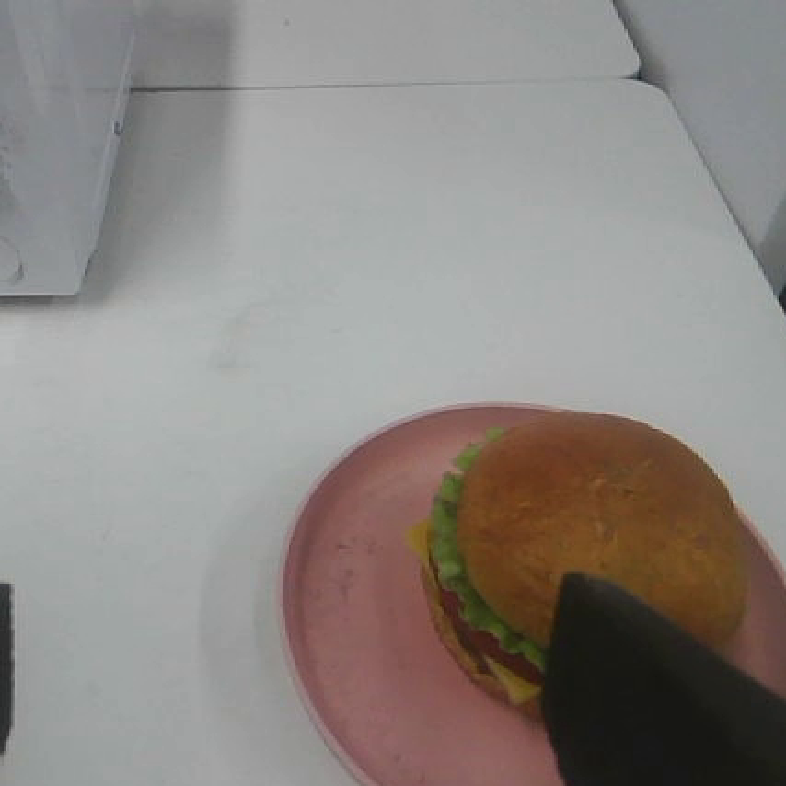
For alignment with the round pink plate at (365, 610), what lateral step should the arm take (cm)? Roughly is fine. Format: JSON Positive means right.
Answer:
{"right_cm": 4}
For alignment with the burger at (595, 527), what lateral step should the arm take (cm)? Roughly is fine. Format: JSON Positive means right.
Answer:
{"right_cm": 11}
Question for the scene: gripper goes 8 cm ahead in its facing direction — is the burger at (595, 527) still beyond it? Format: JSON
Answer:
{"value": true}
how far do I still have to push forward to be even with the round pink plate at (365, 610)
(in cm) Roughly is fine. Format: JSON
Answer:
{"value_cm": 24}
